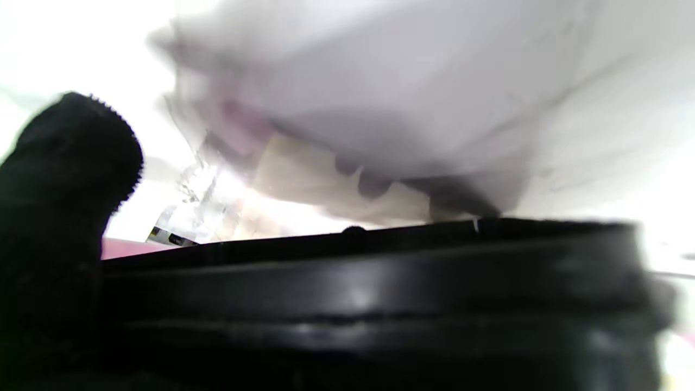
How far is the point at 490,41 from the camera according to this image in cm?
5.9

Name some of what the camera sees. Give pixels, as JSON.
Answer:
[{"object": "dark band", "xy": [380, 283]}]

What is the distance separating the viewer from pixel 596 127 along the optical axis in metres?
0.069

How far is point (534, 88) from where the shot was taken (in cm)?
6.5

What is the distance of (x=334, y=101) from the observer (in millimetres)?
91

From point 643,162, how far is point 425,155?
0.056m

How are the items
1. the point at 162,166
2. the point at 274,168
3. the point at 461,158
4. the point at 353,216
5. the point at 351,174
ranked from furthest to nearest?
the point at 162,166 > the point at 353,216 > the point at 274,168 > the point at 351,174 > the point at 461,158

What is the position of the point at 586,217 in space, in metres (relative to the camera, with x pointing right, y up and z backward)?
(0.086, -0.006, -0.104)

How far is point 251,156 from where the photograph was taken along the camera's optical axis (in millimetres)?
149

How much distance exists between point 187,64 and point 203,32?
20mm

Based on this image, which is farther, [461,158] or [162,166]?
[162,166]

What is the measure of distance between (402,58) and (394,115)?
2.0 centimetres

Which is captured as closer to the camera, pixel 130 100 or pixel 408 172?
pixel 408 172

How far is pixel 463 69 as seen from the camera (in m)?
0.067

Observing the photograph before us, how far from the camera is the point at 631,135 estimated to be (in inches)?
2.69

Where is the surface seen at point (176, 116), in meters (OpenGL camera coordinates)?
(-0.077, 0.039, -0.135)

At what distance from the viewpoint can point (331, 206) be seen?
0.574ft

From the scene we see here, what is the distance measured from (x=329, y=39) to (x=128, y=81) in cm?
9.8
